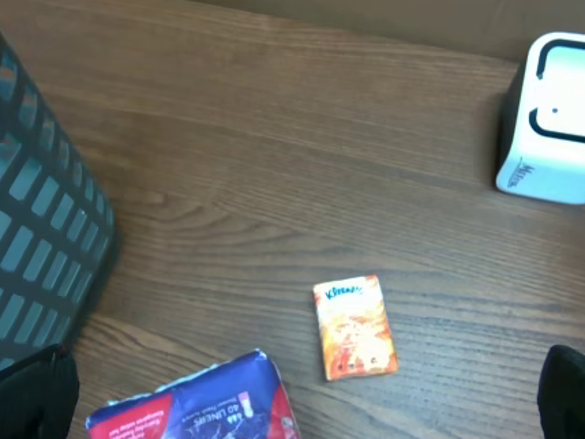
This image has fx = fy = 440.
To help someone find the small orange packet at (351, 314), should I tell them to look right of the red-and-blue liner pack in the image? yes
From the camera's view, is the claim 'the red-and-blue liner pack is not right of the small orange packet at (351, 314)' mistaken? no
If you swept your eyes down from the top edge of the picture, which of the small orange packet at (351, 314) or the red-and-blue liner pack would you come to first? the small orange packet
In a NumPy image array indexed as img[row, col] with row 0 at the top, is the row index of the red-and-blue liner pack larger than that of the small orange packet at (351, 314)? yes
